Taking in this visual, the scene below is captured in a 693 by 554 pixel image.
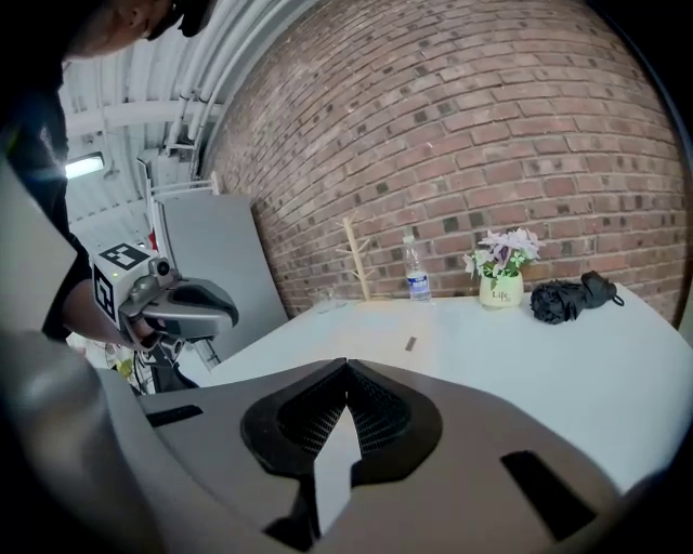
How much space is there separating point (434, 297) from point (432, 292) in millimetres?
18

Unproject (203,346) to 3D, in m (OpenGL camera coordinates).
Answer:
(-0.690, -0.332, -0.601)

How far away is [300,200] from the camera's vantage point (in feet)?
2.40

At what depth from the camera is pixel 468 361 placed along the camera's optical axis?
23.9cm

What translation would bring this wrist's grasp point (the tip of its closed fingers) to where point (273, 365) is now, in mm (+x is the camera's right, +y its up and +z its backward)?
(-201, -196, -304)

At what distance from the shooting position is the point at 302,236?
801 mm

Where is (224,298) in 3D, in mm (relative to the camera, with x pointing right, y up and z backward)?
(-143, -24, -166)

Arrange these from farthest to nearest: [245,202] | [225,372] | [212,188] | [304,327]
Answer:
[212,188]
[245,202]
[304,327]
[225,372]

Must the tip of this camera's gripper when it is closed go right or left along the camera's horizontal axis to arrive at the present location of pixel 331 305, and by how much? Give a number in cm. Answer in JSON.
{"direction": "left", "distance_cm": 5.5}

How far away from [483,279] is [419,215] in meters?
0.27

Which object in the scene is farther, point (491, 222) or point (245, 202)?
point (245, 202)

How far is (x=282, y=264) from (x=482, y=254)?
3.253 ft

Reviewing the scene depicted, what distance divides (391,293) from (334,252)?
30.6 centimetres

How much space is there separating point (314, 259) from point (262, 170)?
65.4cm

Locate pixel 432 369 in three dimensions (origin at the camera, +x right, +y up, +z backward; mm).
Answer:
(161, -171, -260)

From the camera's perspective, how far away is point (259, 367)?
409mm

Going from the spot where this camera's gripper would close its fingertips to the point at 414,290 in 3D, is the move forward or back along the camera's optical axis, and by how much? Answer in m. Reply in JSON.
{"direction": "forward", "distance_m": 0.337}

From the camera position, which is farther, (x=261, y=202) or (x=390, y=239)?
(x=261, y=202)

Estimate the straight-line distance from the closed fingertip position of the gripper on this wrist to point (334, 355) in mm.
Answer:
323

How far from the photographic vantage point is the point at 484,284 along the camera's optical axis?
1.184 ft

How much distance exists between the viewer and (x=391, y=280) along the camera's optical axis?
0.61m

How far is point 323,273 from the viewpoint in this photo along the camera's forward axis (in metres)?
0.81

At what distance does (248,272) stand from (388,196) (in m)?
0.82

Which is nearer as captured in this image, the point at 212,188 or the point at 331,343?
the point at 331,343

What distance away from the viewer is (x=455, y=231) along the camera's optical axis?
1.401 feet

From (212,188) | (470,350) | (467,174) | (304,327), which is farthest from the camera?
(212,188)

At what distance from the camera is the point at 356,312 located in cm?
59.8
